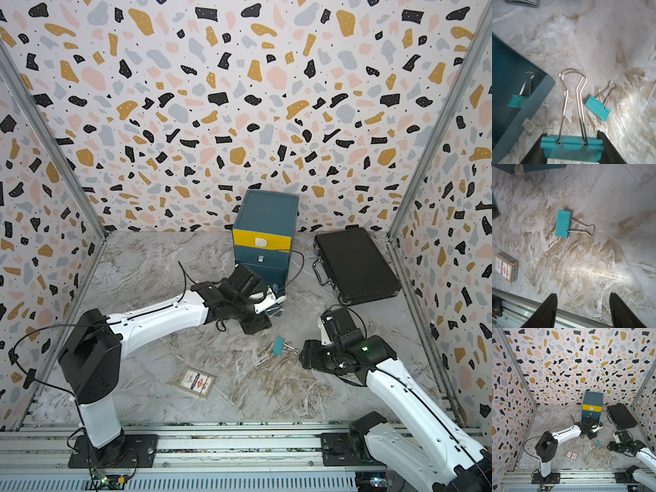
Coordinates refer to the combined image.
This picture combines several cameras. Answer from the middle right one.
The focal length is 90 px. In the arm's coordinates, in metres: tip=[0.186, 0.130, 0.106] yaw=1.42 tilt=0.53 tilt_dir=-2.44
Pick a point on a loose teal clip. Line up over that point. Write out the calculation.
Loose teal clip: at (563, 225)
Going straight down, the gripper lands at: (604, 267)
Gap right in the picture ≈ -0.081 m
Gap up in the picture ≈ 0.077 m
Picture right, in the arm's axes = (cos(yaw), sin(yaw)) = (cos(1.42), sin(1.42)) = (0.150, 0.989)
Picture up, in the arm's axes = (-sin(yaw), cos(yaw)) = (-0.989, 0.150)
Move = gap right * picture right + gap up * picture up = -0.081 * (0.150, 0.989) + 0.077 * (-0.989, 0.150) = (-0.088, -0.069) m
Target = tip + move = (0.186, 0.130) + (-0.088, -0.069) = (0.098, 0.061) m
Length of the move = sqrt((-0.088)^2 + (-0.069)^2) = 0.112 m
Lined up already (within 0.02 m)? 0.112 >= 0.02, so no
